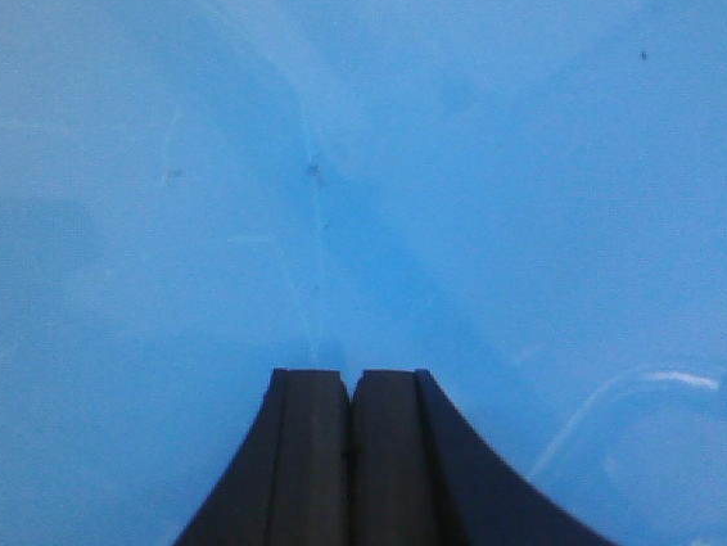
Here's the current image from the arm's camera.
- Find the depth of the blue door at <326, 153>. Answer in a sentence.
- Along the camera's viewing axis, the blue door at <326, 153> is 135mm out.
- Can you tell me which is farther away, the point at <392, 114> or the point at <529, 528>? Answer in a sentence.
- Of the point at <392, 114> and the point at <529, 528>, the more remote from the camera is the point at <392, 114>.
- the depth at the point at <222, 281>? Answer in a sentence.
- The estimated depth of the point at <222, 281> from the camera is 131mm.
